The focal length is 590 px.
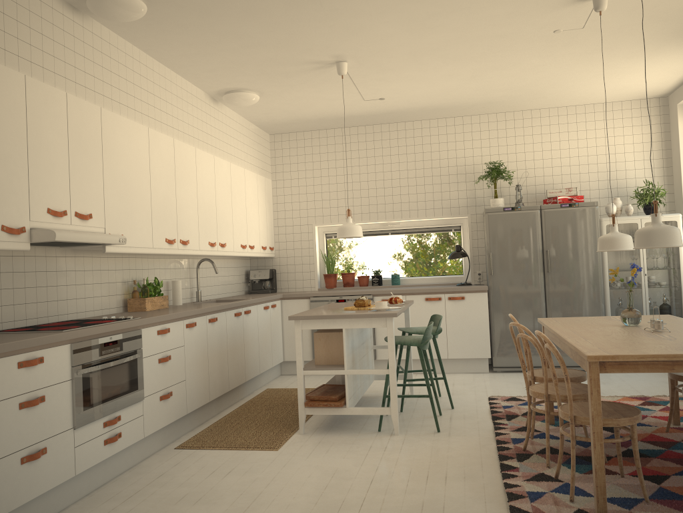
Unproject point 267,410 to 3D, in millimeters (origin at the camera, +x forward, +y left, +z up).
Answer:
(5062, 631, -1353)

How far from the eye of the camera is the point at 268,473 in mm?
3515

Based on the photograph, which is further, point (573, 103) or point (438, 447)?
point (573, 103)

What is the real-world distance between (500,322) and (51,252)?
440cm

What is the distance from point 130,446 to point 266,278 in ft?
11.6

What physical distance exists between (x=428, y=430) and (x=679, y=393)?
2.36 metres

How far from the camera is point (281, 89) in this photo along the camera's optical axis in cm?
556

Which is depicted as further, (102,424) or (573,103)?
(573,103)

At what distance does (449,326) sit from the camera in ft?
20.9

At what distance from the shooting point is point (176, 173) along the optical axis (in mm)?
4885

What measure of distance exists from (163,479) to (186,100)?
3156mm

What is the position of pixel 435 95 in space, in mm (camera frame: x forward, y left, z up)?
(6025, -961, 1590)

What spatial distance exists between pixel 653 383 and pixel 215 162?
15.1ft

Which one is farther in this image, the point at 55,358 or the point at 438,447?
the point at 438,447

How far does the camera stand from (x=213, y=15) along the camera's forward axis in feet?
12.8

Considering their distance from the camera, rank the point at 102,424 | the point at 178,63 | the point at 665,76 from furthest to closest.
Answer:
the point at 665,76 > the point at 178,63 > the point at 102,424

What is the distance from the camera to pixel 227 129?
6.05 meters

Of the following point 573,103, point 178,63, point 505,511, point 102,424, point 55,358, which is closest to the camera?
point 505,511

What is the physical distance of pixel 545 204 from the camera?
623 cm

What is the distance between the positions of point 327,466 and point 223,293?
332 cm

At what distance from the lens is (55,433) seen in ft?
9.78

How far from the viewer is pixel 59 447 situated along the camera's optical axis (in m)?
3.00

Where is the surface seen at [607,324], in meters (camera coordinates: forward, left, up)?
(3.74, -1.68, -0.46)
